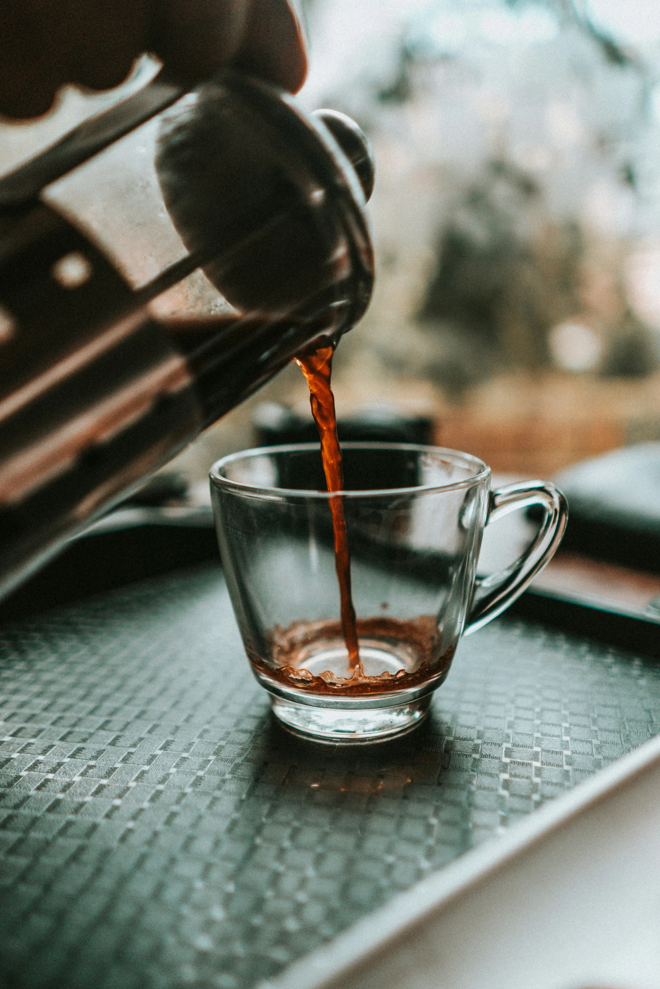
Estimate how far from the lens the glass cup rim seen at (x=346, y=493) is.
a: 96.2 centimetres
b: 28.8 centimetres
c: 64.4 centimetres
d: 43.1 centimetres
=> b
How far back from the lens is the cup handle seen at (x=530, y=558)?
a: 66.8 centimetres
b: 138.1 centimetres
c: 15.6 centimetres
d: 32.3 centimetres
=> d
What's the depth to the thick glass base seen at (x=349, y=721)?
a: 29.7 centimetres
b: 15.4 centimetres
=> a
Which is more close to camera, pixel (x=19, y=522) or the pouring coffee stream seen at (x=335, y=482)?
a: pixel (x=19, y=522)
b: the pouring coffee stream seen at (x=335, y=482)
=> a
How far from the camera would you say the clear glass mug seen at (x=386, y=577) is?
a: 32.3 centimetres
b: 18.8 centimetres
c: 95.1 centimetres
d: 55.4 centimetres
=> a
i need the depth for pixel (x=340, y=729)
a: 16.4 centimetres
b: 29.7 centimetres
=> b
Please report the distance between the lens and pixel (x=220, y=802).
a: 15.6 centimetres
b: 27.2 centimetres
=> b
Next, the distance between the clear glass mug seen at (x=386, y=577) and the glass cup rim seen at (x=346, y=493).
a: 8.0 centimetres
b: 4.4 centimetres
c: 2.4 centimetres
d: 1.3 centimetres
=> b
